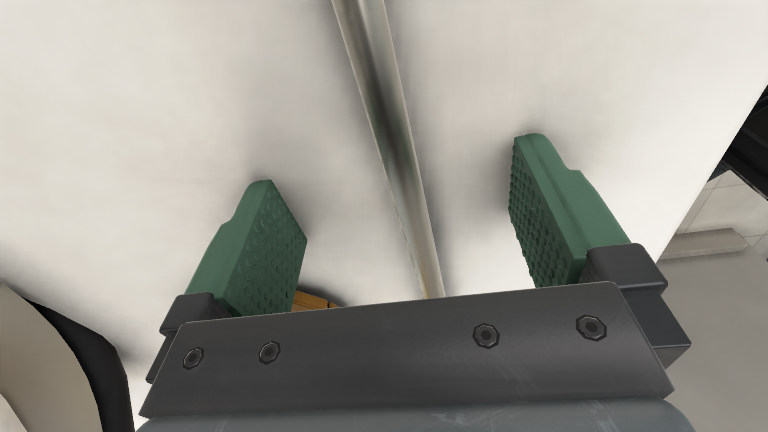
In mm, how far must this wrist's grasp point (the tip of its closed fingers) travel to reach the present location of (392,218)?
13

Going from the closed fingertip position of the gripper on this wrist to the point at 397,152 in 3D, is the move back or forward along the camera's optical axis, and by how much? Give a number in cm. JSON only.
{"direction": "back", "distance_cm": 3.0}

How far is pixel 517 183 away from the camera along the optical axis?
112 millimetres

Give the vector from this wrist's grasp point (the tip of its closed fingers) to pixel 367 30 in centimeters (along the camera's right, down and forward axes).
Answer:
(-0.8, -3.6, -5.4)

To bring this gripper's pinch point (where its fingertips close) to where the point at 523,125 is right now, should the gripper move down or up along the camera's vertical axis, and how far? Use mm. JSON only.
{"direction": "up", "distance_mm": 22}

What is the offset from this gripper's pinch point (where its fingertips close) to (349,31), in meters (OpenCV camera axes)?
(-0.013, -0.036, -0.054)

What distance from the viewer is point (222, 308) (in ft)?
0.30

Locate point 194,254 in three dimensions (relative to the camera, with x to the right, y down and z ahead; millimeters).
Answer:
(-94, 19, 161)

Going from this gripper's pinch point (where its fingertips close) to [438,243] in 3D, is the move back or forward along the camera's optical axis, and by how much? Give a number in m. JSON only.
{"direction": "forward", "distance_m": 0.021}

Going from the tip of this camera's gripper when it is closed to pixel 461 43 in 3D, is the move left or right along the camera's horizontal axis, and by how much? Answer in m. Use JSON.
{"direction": "right", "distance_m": 0.017}

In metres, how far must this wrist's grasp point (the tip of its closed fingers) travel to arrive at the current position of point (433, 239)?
0.03

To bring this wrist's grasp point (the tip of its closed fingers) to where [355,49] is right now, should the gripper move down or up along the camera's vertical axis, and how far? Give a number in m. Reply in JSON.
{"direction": "up", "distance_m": 0.033}

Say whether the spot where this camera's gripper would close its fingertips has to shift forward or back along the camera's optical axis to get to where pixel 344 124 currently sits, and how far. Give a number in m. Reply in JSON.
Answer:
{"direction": "back", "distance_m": 0.023}

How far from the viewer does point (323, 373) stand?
2.40 inches

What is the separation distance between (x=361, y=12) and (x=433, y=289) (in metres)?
0.12

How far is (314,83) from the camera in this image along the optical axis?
0.10 meters

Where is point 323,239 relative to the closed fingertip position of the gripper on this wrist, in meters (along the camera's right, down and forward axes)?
(-0.033, 0.019, 0.020)

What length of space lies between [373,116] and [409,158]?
0.061 ft

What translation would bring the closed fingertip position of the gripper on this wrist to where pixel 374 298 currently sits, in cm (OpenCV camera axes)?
(-1.0, 5.6, 5.8)
